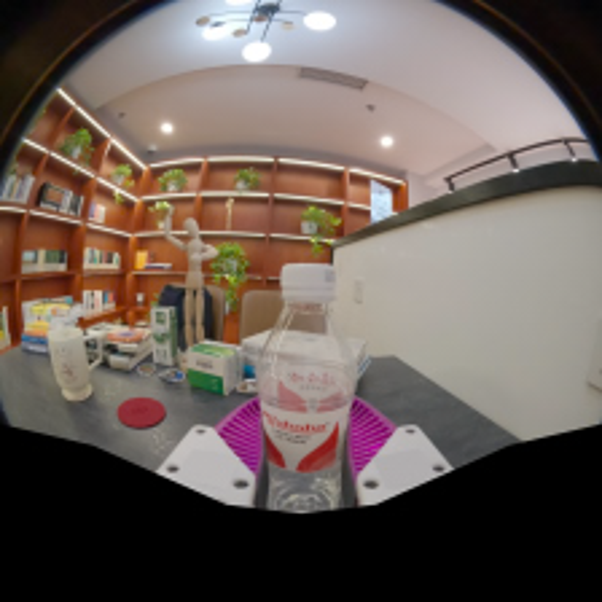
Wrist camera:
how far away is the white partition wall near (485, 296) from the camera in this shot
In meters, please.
Looks like 0.325 meters.
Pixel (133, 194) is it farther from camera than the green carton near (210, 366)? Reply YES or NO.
YES
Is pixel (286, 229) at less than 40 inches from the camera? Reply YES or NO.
NO
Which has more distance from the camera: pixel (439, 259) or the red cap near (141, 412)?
The farther one is pixel (439, 259).
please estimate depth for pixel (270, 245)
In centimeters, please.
Maybe 237.3 centimeters.
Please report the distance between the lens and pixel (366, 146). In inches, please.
Its depth is about 79.1 inches.
